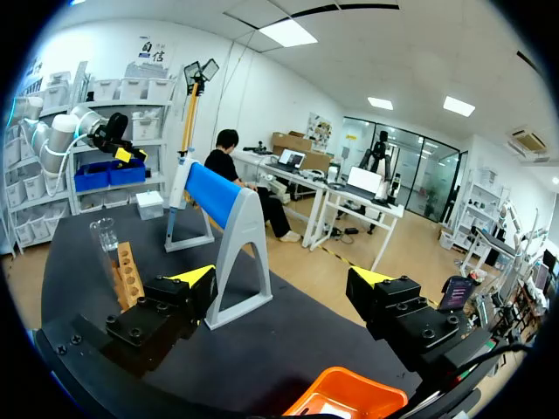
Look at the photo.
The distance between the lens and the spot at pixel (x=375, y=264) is 153.9 cm.
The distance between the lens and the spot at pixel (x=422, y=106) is 267.7 cm.
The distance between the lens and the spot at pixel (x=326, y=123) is 465.5 cm.
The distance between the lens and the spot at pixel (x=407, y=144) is 438.1 cm.
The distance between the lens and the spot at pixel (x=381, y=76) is 230.4 cm.
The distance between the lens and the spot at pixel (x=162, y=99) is 137.1 cm.
